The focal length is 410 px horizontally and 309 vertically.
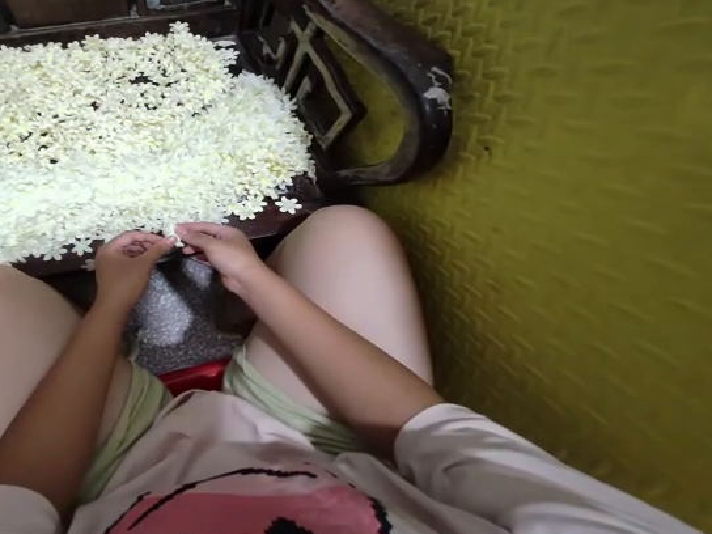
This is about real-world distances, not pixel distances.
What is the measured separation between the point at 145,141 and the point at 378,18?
0.329 metres

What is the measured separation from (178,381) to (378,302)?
26.8 centimetres

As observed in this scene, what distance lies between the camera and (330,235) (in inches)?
18.38

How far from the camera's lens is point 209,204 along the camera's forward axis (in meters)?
0.508

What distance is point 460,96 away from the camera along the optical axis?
1.328 feet

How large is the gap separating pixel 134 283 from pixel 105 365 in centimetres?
9.8

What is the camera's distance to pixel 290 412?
41.8 centimetres

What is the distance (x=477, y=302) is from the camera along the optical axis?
1.581 feet

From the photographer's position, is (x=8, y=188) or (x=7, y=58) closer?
(x=8, y=188)

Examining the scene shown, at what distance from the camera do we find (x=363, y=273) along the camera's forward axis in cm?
45.6

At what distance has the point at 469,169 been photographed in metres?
0.429

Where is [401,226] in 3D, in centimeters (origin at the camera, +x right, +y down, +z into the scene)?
(5.3, -6.6, 56.6)

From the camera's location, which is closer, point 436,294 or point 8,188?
point 8,188

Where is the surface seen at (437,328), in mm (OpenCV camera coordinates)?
(81, 87, 564)

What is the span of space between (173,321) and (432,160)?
626 millimetres

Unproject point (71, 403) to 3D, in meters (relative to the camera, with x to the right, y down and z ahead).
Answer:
(-0.217, 0.152, 0.303)

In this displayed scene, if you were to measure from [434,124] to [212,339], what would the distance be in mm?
660

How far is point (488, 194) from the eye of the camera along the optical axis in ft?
1.379

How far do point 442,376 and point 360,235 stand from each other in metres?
0.249

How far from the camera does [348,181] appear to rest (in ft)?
2.033
